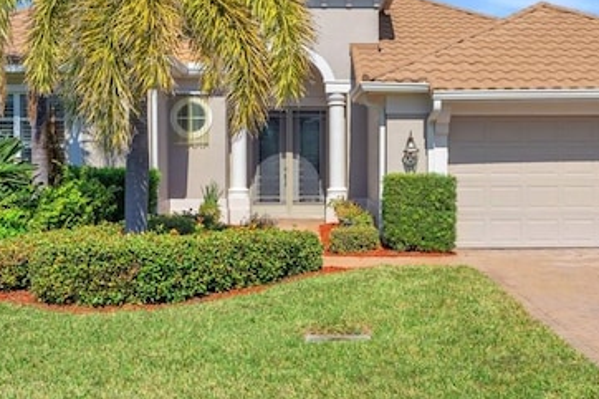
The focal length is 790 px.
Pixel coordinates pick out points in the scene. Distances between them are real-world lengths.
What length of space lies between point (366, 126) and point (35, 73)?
8.88 meters

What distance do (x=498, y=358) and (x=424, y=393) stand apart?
116 centimetres

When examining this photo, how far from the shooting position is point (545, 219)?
1391 centimetres

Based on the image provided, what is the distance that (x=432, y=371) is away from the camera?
6300 millimetres

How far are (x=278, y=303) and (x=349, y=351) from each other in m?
2.15

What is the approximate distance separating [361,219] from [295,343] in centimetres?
686

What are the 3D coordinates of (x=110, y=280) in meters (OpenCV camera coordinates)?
(-2.23, 0.95, 9.49)

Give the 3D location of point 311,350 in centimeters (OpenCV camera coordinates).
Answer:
(11, 133, 703)

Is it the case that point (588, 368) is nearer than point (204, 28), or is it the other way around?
point (588, 368)

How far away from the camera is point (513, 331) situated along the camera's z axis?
7494 mm

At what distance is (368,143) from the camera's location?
1733cm

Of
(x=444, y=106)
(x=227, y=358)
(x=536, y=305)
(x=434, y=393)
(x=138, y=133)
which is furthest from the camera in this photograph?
(x=444, y=106)

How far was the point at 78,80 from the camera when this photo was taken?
32.3 ft

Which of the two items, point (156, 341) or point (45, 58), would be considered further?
point (45, 58)

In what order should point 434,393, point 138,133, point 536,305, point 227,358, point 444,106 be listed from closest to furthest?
point 434,393 → point 227,358 → point 536,305 → point 138,133 → point 444,106

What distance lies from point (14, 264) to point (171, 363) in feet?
13.8

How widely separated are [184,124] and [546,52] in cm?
792

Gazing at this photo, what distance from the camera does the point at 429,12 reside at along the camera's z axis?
19677 mm

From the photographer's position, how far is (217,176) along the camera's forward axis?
693 inches

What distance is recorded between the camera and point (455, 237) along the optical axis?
43.9 ft

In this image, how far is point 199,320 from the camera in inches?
331

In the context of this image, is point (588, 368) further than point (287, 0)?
No

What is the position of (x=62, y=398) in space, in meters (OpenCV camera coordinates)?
(-1.73, 1.45, 5.92)
